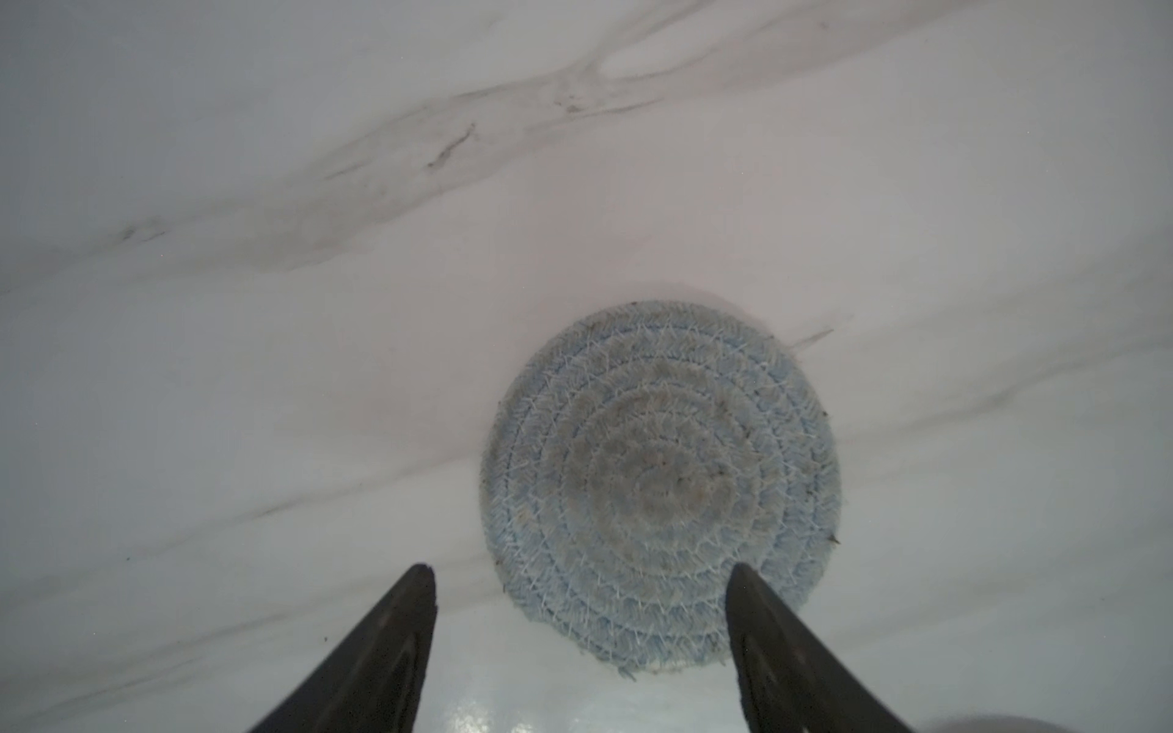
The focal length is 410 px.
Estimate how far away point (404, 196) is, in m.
0.14
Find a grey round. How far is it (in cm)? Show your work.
Position in the image: (661, 466)
Opposite edges: (483, 523), (833, 448)
Size in the image = sqrt((833 - 483)^2 + (523 - 448)^2) = 358 px
Real size ≈ 11.3 cm
Depth = focal length * real size / size in the image = 410 * 11.3 / 358 = 12.9 cm
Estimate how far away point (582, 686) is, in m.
0.13
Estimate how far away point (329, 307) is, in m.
0.14
